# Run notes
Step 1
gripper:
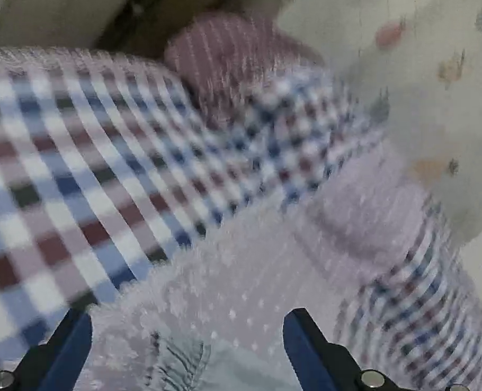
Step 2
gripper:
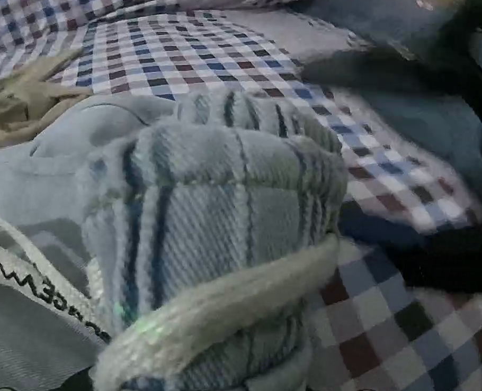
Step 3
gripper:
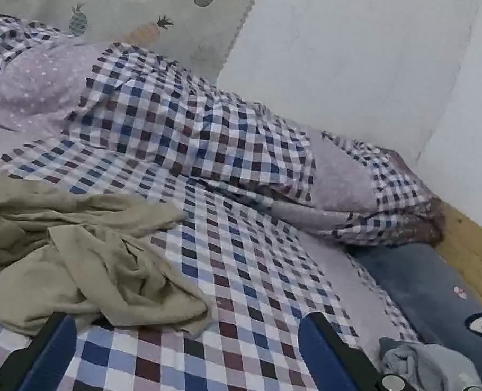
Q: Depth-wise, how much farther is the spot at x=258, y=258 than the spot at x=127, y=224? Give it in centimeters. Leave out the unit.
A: 15.1
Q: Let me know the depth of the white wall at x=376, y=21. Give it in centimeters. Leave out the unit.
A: 124.3
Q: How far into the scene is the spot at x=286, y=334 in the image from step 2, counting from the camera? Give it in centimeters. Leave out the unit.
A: 6.7
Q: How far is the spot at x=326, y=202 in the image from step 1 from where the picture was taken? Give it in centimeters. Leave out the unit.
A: 62.2
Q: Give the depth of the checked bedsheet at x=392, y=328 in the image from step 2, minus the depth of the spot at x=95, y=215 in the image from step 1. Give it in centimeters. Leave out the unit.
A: -7.2
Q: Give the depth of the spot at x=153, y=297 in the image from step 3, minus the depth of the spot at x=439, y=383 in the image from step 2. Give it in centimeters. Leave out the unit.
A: 17.8
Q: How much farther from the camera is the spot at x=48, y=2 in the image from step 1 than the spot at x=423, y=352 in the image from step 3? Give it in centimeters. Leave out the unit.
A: 14.9
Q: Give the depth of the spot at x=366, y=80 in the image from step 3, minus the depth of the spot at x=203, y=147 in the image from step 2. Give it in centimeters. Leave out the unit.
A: 126.9
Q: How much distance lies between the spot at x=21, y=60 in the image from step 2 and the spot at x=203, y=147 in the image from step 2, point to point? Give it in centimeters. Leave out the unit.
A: 70.2
